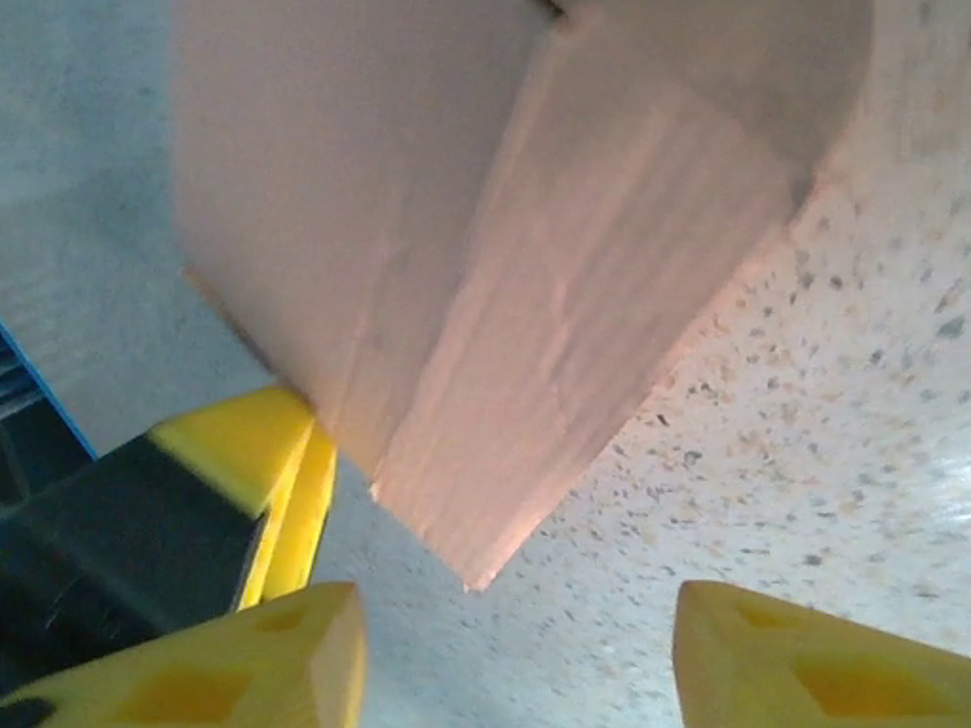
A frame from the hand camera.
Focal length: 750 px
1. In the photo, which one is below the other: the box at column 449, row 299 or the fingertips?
The fingertips appear below the box at column 449, row 299 in the photo.
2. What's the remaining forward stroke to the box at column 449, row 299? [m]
0.069 metres more.
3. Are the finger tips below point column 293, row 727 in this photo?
No.
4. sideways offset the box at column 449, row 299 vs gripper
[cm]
1.3 centimetres to the left, more or less.
